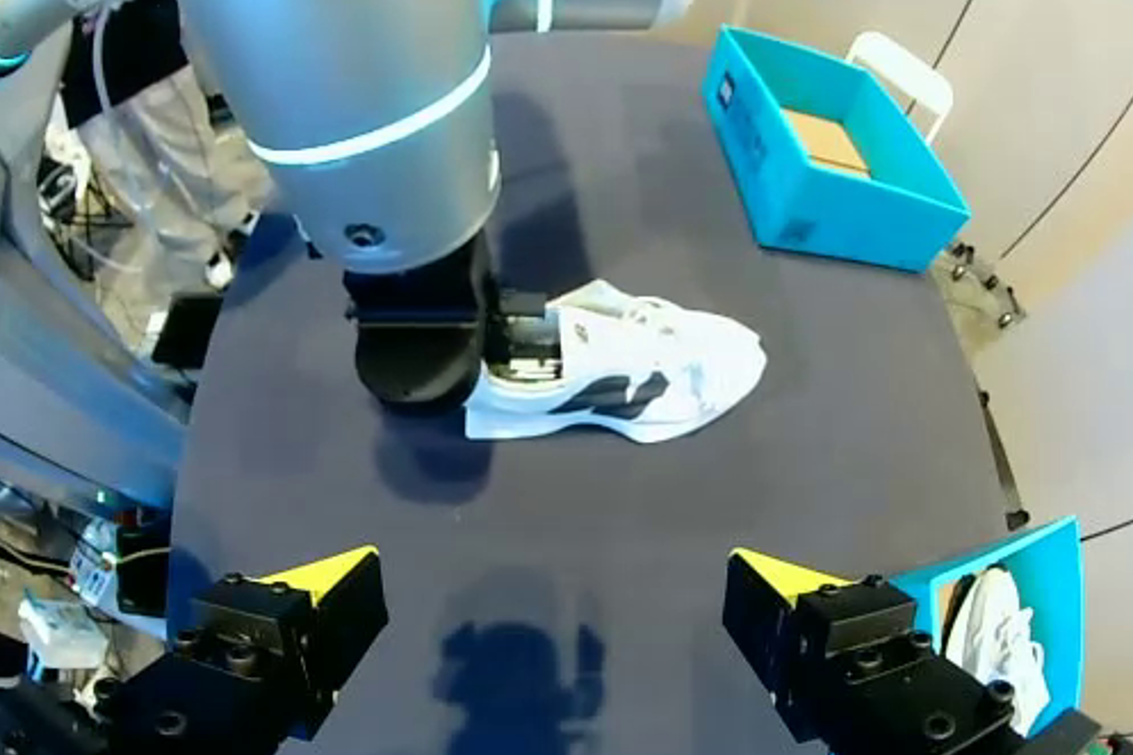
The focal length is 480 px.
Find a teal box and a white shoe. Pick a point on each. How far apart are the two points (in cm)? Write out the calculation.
Teal box: at (897, 215), depth ≈ 46.0 cm
White shoe: at (648, 370), depth ≈ 37.0 cm
Difference in the image plane ≈ 40.3 cm
Depth difference = 46.0 - 37.0 = 9.0 cm
Distance = √(difference in the image plane² + depth difference²) = √(40.3² + 9.0²) = 41.3 cm
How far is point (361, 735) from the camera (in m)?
0.30
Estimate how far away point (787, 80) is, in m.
0.65
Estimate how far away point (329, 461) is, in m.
0.40
